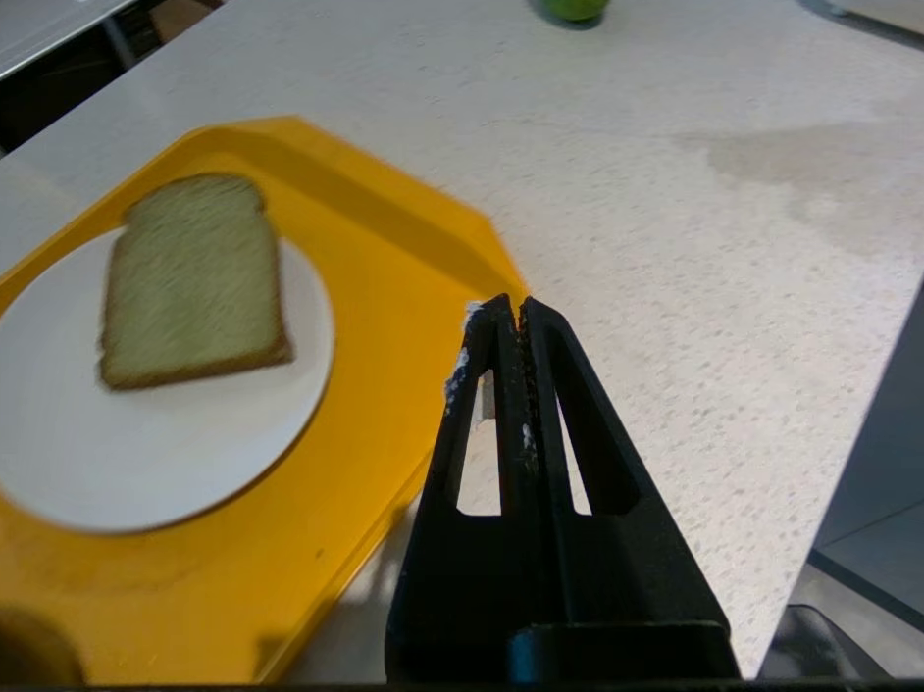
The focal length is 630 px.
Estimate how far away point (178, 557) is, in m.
0.330
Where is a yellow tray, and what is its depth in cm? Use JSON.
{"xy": [379, 231], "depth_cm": 43.2}
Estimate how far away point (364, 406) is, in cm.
37.2
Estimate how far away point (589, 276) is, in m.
0.415
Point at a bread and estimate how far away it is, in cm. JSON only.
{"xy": [193, 277], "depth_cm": 38.3}
